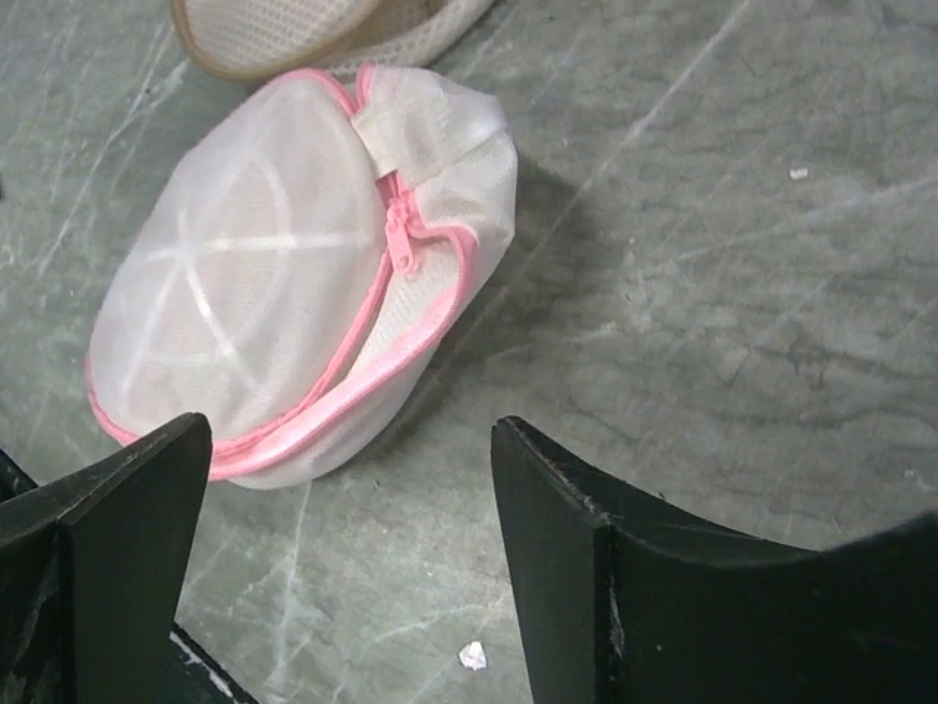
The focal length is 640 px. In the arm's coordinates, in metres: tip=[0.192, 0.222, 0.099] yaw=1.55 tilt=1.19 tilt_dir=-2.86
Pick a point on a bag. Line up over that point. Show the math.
Bag: at (326, 235)
Where the gripper would land: (513, 448)
Offset right in the picture ≈ -0.041 m
Offset up in the picture ≈ 0.071 m
Picture right, in the arm's axes = (cos(yaw), sin(yaw)) = (cos(1.55), sin(1.55)) = (0.021, 1.000)
Picture up, in the arm's axes = (-sin(yaw), cos(yaw)) = (-1.000, 0.021)
Move = offset right × picture right + offset up × picture up = -0.041 × (0.021, 1.000) + 0.071 × (-1.000, 0.021) = (-0.072, -0.040) m
Target = tip + move = (0.192, 0.222) + (-0.072, -0.040) = (0.120, 0.182) m
Distance to move = √((-0.072)² + (-0.040)²) = 0.082 m
Lined up to begin with (within 0.02 m)? 0.082 ≥ 0.02, so no
